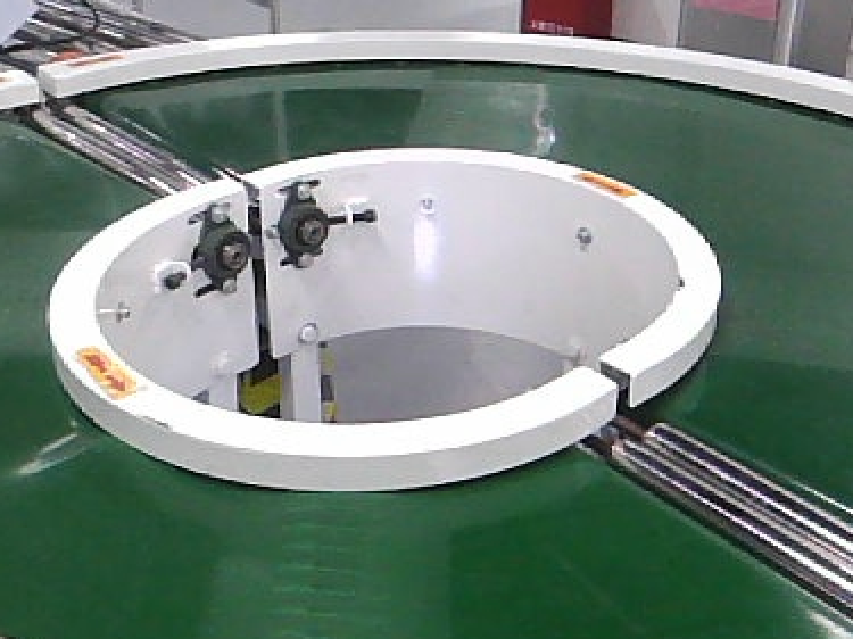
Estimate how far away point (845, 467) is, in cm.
86.9
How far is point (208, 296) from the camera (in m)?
1.25
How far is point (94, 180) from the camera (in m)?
1.40
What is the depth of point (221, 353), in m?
1.29
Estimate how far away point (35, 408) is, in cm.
94.4
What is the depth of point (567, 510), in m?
0.81
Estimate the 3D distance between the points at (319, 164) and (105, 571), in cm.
66.2
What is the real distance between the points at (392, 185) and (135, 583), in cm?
68.6
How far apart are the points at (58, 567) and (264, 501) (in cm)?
14.8
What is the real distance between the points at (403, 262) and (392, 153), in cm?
13.8
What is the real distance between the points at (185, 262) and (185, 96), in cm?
62.7
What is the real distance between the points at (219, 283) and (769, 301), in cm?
58.7
